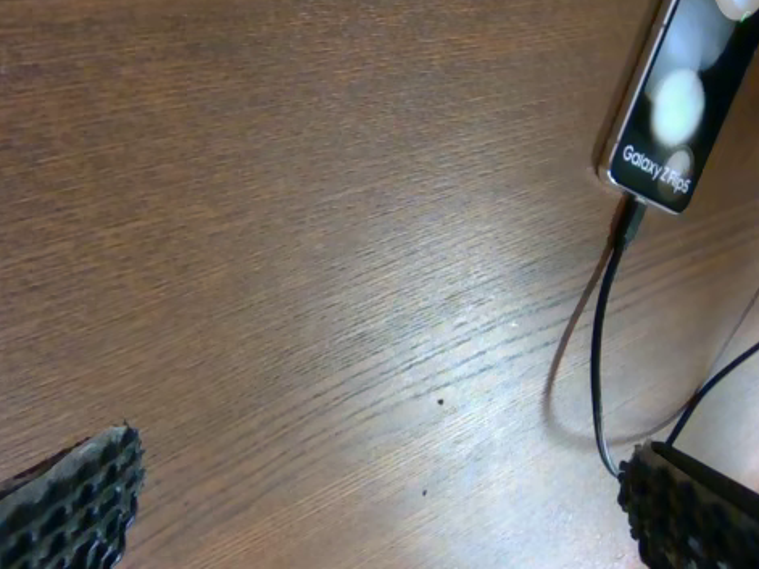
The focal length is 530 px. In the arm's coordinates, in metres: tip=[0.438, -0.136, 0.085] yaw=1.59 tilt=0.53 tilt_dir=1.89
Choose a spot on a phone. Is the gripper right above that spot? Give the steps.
Phone: pixel (709, 21)
Where the gripper would land: (249, 303)
Error right in the picture ≈ 0.213 m
Error up in the picture ≈ 0.103 m
Picture right, in the arm's axes = (cos(yaw), sin(yaw)) = (cos(1.59), sin(1.59)) = (-0.019, 1.000)
Picture up, in the arm's axes = (-sin(yaw), cos(yaw)) = (-1.000, -0.019)
Move = error right * picture right + error up * picture up = 0.213 * (-0.019, 1.000) + 0.103 * (-1.000, -0.019) = (-0.107, 0.211) m
New position = tip + move = (0.438, -0.136) + (-0.107, 0.211) = (0.331, 0.075) m
Distance to move = sqrt((-0.107)^2 + 0.211^2) = 0.237 m
Lined up (within 0.02 m)? 0.237 >= 0.02, so no
